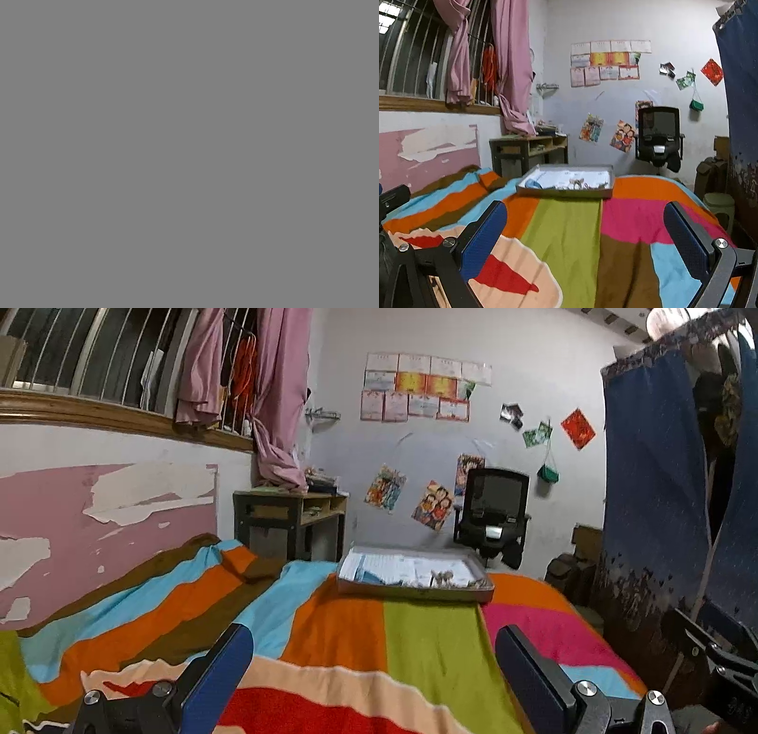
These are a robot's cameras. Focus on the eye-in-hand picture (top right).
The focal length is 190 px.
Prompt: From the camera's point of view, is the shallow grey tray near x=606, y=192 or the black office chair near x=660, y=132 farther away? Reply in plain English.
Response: Of the black office chair near x=660, y=132 and the shallow grey tray near x=606, y=192, the more remote from the camera is the black office chair.

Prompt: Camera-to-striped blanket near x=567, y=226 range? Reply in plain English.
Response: The distance between the lens and the striped blanket near x=567, y=226 is 1.7 ft.

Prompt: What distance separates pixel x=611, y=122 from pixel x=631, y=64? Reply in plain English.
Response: The vector from pixel x=611, y=122 to pixel x=631, y=64 has a length of 2.9 ft.

